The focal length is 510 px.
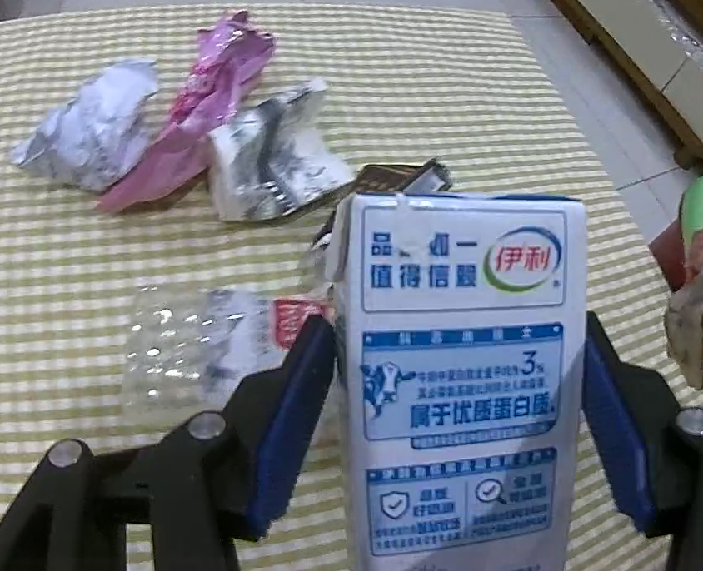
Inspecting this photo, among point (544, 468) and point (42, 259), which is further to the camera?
point (42, 259)

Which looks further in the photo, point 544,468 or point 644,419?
point 544,468

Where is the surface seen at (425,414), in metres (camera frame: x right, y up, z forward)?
(0.013, -0.025, 0.098)

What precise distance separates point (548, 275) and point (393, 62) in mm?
312

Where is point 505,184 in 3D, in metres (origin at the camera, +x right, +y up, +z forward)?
(0.103, 0.067, 0.329)

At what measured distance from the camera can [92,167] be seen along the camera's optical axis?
0.807 ft

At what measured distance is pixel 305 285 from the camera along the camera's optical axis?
271 mm

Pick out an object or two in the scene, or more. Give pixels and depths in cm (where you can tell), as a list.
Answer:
- silver foil wrapper (91,131): 23.5 cm
- crumpled grey packet (273,164): 27.5 cm
- dark wrapper (402,178)
- clear plastic bottle (199,347)
- pink wrapper (206,106): 26.4 cm

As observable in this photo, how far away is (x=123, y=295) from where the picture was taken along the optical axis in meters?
0.249

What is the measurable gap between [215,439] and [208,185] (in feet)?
0.749

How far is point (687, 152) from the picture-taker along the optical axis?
1.032 m

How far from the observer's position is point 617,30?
1.087 meters

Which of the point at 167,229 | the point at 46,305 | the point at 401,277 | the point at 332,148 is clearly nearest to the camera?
the point at 401,277

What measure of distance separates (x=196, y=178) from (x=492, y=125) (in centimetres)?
21.3

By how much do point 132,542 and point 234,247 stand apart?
162mm

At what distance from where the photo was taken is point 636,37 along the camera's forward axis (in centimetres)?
104.2

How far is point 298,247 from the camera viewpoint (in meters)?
0.280

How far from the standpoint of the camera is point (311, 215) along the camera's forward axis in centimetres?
29.0
